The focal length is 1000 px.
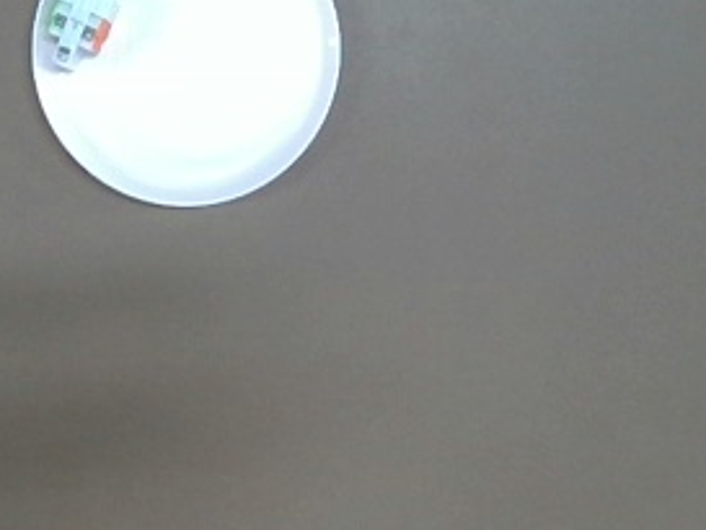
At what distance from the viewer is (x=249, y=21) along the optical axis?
0.600 m

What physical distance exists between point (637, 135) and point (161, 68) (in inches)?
11.60

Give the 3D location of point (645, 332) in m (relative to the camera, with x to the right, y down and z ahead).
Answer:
(0.180, 0.042, 0.666)

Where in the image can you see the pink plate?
[223, 84]

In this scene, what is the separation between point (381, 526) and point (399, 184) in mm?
221

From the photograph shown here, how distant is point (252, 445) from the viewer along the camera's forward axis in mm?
644

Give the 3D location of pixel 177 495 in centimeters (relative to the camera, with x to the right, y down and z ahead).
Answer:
(-11.4, 14.9, 64.2)

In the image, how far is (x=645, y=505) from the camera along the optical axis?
684mm

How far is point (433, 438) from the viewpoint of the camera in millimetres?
659

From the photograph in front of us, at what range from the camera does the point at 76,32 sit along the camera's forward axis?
0.555 m

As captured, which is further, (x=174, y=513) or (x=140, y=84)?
(x=174, y=513)

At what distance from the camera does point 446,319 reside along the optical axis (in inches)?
25.51

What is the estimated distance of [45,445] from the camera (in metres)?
0.626

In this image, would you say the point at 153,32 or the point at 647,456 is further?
the point at 647,456

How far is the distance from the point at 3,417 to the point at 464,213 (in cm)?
31.9

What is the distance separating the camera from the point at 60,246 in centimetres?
60.9

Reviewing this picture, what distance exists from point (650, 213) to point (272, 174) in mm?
236

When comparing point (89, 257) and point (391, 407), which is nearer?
point (89, 257)
